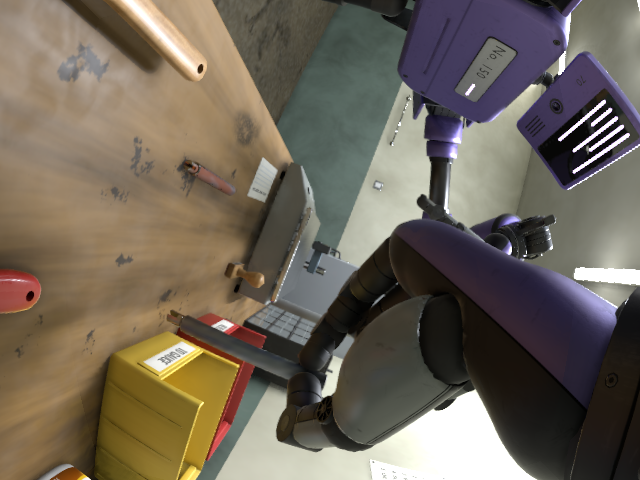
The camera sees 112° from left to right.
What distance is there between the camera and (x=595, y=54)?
193.8 centimetres

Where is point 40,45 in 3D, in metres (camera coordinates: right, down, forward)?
(-0.160, -0.111, 0.114)

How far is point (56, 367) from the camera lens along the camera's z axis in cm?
21.8

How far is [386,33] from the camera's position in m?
3.23

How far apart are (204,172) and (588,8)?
423.1 centimetres

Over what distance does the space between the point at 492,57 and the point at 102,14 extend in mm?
724

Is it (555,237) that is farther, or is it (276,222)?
(555,237)

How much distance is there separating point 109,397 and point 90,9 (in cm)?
39.2

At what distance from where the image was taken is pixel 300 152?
3.21 metres

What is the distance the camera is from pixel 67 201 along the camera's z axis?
19.1 centimetres

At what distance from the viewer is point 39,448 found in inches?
7.65

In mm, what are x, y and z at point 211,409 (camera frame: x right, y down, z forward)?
(-168, 263, 441)

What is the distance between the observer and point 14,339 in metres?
0.16

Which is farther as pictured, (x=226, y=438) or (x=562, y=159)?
(x=562, y=159)

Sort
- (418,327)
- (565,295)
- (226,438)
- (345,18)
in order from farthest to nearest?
(345,18) > (226,438) > (418,327) > (565,295)

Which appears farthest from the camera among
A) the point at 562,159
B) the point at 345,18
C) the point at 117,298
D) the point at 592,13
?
the point at 345,18

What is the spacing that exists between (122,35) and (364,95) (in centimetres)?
338.8

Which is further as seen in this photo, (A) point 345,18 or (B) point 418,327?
(A) point 345,18

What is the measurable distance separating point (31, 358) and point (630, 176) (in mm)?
2612

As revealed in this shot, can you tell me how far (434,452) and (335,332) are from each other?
0.90m

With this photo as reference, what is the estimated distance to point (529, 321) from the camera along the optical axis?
0.08 m

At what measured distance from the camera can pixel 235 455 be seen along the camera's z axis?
1.850 feet

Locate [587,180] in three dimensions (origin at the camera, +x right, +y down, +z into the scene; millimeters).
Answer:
(2070, -460, 1909)
